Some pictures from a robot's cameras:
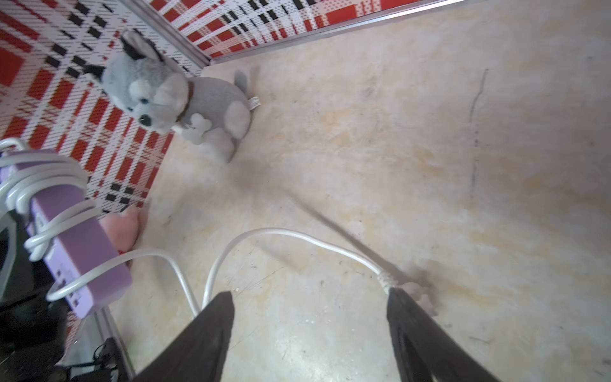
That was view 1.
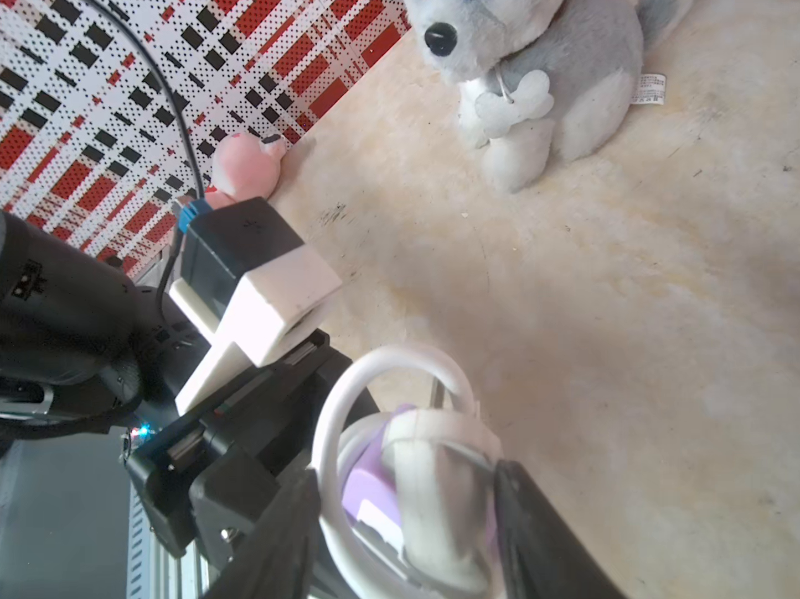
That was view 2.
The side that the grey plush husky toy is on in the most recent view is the right.
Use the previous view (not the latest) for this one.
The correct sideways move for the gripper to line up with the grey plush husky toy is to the left.
